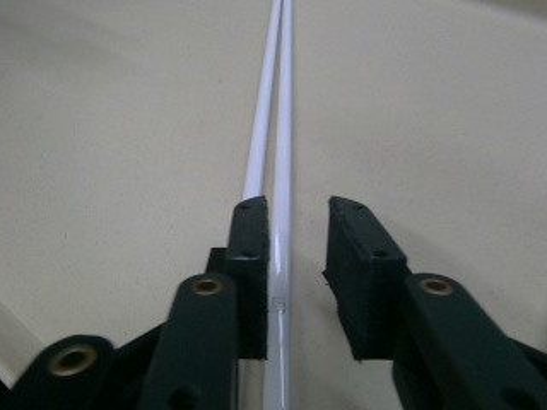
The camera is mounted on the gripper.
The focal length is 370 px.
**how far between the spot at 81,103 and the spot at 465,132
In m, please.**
I get 0.179 m.

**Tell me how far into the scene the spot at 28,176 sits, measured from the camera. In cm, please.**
Somewhere near 15.8 cm.

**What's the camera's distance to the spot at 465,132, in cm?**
Approximately 15.7 cm.

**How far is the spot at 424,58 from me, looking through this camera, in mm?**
It's roughly 183 mm from the lens.

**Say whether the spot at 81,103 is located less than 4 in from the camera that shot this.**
no

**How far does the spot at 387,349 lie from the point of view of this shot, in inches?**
Its depth is about 3.0 in.

